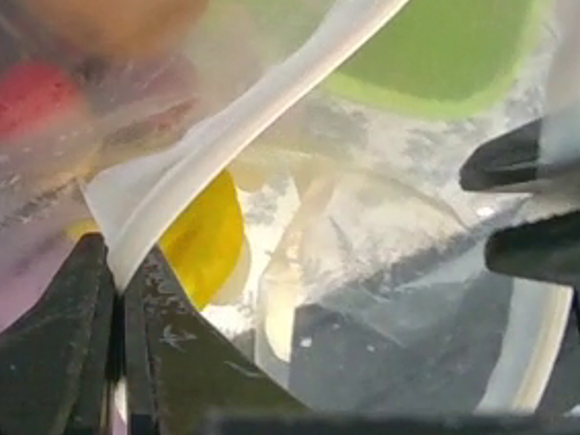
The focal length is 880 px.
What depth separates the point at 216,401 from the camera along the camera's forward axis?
0.271 feet

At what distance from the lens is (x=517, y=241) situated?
167mm

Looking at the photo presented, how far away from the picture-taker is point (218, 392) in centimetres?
8.5

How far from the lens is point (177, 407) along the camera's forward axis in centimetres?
7.9

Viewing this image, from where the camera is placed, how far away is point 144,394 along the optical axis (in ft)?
0.27

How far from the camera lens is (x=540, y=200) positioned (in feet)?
0.59

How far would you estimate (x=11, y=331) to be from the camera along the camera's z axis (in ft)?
0.32

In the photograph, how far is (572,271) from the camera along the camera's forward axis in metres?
0.17

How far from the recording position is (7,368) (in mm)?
85
